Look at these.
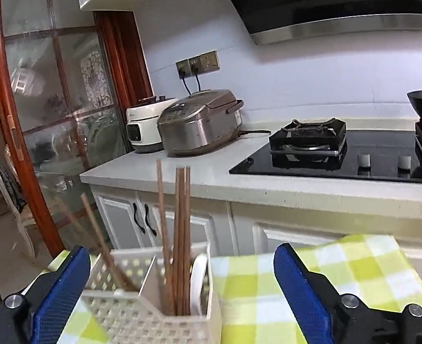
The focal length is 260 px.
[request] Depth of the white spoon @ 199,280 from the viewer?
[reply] 27.7 cm
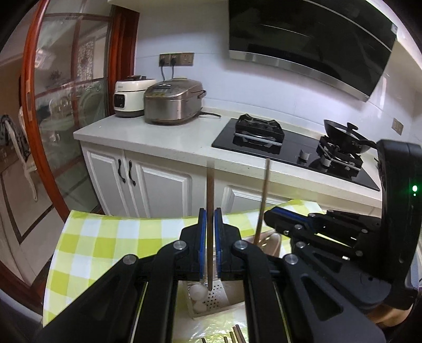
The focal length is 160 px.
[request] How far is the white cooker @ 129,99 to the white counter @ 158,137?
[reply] 39.6 cm
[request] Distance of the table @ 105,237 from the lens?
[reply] 30.8 cm
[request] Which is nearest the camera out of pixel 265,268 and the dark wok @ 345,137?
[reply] Pixel 265,268
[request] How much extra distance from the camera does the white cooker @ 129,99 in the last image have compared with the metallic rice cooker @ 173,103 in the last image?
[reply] 9.8 cm
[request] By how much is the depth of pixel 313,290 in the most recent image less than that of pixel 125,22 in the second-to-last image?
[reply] 125.3 cm
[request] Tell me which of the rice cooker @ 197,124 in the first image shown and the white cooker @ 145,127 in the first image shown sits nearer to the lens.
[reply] The rice cooker
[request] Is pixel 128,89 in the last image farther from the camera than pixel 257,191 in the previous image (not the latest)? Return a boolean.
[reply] True
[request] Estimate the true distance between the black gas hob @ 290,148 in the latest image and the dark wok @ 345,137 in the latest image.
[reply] 27.9 cm
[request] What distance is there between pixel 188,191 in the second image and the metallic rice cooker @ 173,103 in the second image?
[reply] 38.1 cm
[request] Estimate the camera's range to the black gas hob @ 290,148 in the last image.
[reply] 62.3 cm
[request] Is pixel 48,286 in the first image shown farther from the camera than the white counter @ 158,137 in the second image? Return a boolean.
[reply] False
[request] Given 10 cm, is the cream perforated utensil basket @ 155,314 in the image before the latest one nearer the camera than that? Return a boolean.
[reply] False
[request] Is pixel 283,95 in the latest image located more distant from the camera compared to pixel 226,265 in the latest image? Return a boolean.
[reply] True
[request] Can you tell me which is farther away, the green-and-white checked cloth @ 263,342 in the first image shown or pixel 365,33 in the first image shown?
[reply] Pixel 365,33 in the first image shown
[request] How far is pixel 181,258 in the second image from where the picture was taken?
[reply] 7.3 cm
